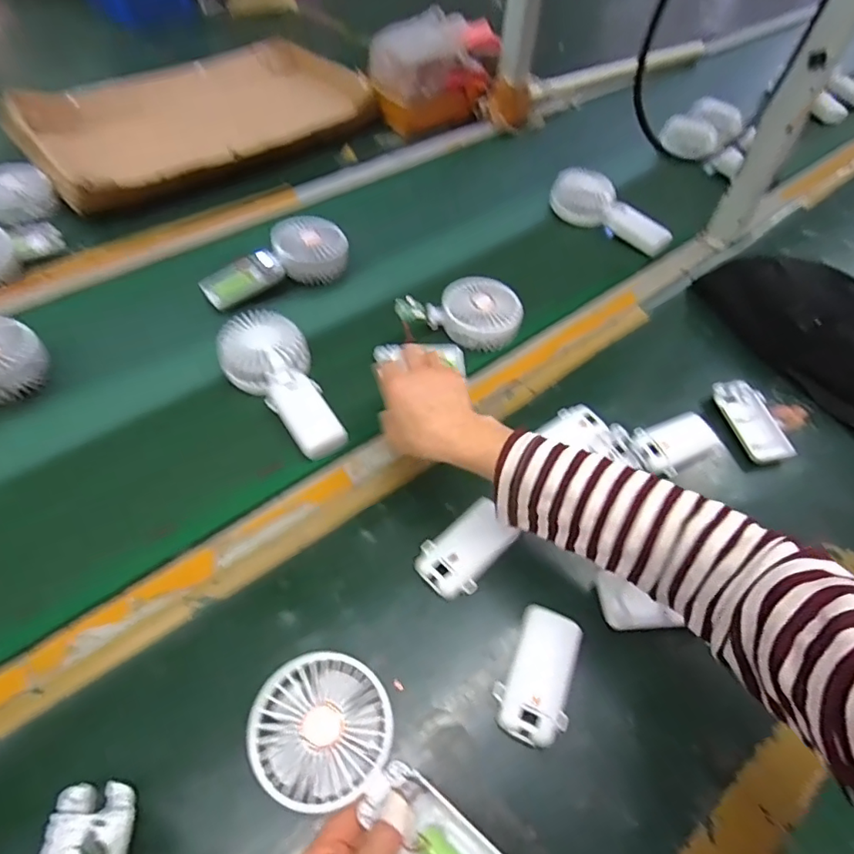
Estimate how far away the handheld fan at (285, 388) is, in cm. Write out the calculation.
Endpoints: (227, 321), (348, 441)
Physical size ≈ 17.3 cm
Size in the image = √((348 − 227)² + (441 − 321)²) = 170 px
Focal length ≈ 530 px
Depth = focal length × physical size / size in the image = 530 × 17.3 / 170 = 53.9 cm
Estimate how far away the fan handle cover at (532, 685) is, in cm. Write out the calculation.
Endpoints: (567, 617), (517, 739)
Physical size ≈ 10.1 cm
Size in the image = √((567 − 517)² + (739 − 617)²) = 132 px
Depth = focal length × physical size / size in the image = 530 × 10.1 / 132 = 40.6 cm
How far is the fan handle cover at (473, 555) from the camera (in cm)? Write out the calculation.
Endpoints: (428, 585), (502, 520)
Physical size ≈ 8.5 cm
Size in the image = √((502 − 428)² + (585 − 520)²) = 98 px
Depth = focal length × physical size / size in the image = 530 × 8.5 / 98 = 46.0 cm
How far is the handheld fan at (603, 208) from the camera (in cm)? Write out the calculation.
Endpoints: (551, 185), (672, 235)
Physical size ≈ 19.0 cm
Size in the image = √((672 − 551)² + (235 − 185)²) = 131 px
Depth = focal length × physical size / size in the image = 530 × 19.0 / 131 = 76.9 cm
